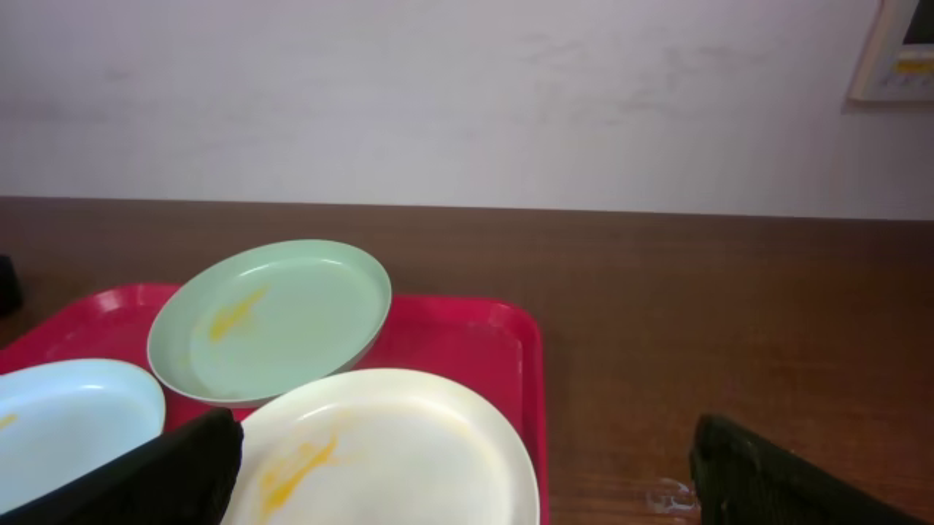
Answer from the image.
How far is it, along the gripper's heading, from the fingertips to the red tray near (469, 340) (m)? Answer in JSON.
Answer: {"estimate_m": 0.26}
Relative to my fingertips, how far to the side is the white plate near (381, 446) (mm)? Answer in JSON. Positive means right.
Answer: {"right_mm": -51}
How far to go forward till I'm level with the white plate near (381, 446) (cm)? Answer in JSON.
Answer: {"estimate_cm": 15}
